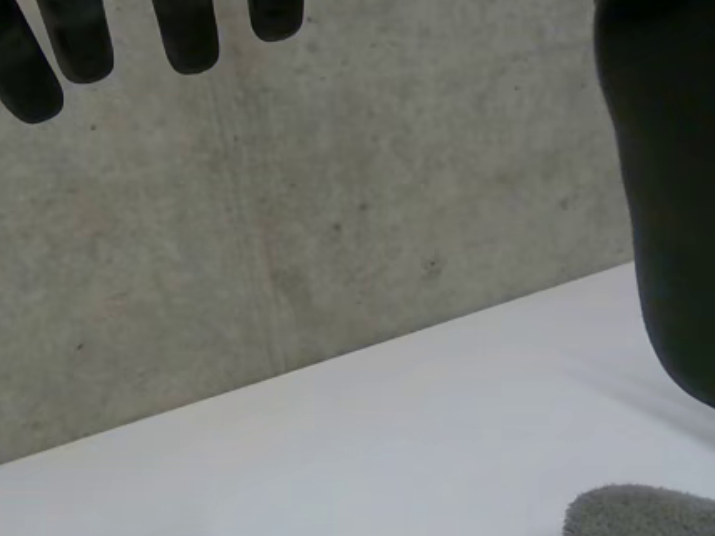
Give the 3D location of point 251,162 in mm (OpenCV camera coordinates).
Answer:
(-115, -114, 704)

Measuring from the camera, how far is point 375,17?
2.388ft

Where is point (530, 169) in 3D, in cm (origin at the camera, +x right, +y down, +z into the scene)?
(21.4, -12.3, 84.6)

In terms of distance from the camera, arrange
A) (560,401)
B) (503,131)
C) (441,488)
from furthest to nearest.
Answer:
(503,131) > (560,401) > (441,488)

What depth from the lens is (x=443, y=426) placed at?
601mm

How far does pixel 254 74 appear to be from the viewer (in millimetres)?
687

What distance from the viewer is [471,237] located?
2.727 ft

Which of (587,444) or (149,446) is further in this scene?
(149,446)

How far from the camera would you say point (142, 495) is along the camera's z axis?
560 millimetres

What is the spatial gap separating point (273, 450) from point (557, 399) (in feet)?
0.864

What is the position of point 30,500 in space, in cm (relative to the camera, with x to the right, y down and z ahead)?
(-30.2, 21.6, 57.7)

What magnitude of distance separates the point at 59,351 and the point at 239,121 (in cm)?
30.9

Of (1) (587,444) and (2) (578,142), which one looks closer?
(1) (587,444)

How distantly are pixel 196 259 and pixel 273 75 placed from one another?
214 mm

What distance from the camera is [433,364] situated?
0.725 m

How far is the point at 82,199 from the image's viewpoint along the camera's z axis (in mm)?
641

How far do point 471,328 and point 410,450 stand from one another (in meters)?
0.264

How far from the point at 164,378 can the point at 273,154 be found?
275mm

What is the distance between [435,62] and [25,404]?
59.0cm

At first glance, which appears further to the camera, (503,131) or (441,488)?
(503,131)

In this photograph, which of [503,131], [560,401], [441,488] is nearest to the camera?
[441,488]

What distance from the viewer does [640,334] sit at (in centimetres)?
71.5

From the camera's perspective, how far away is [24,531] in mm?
529
